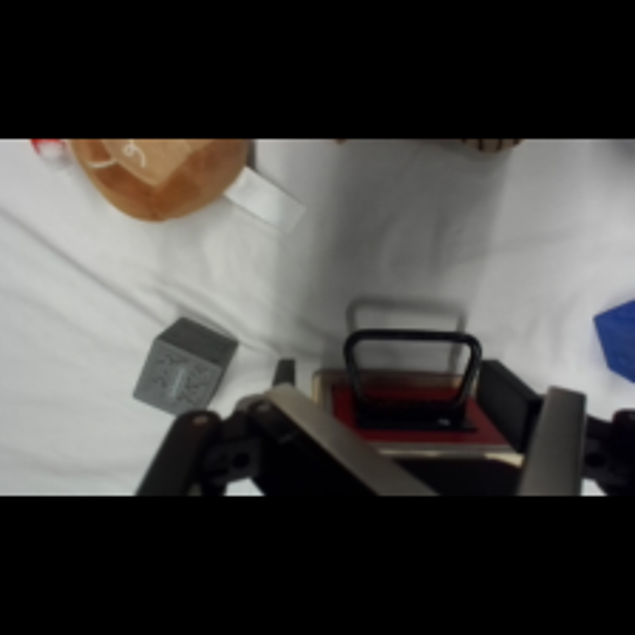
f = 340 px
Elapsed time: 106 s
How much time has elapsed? The elapsed time is 106 seconds.
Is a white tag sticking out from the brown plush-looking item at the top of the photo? Yes, it is.
Checking: how far is the surface at [256, 344] from my camera right now? Roughly is fine. Answer in a sentence. In camera coordinates, the surface at [256, 344] has a depth of 310mm.
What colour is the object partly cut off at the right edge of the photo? The object at the right edge is blue.
Estimate the distance between the camera and the handle seen at [412, 369]. Roughly is fine. Answer in a sentence. The handle seen at [412, 369] appears at a camera distance of 313mm.
Given the surface at [437, 185] and the surface at [80, 369], return the one closer to the camera. Answer in a sentence. Comparing the surface at [437, 185] with the surface at [80, 369], the nearer to the camera is the surface at [437, 185].
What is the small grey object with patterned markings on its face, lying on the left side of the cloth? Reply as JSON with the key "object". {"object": "cube"}
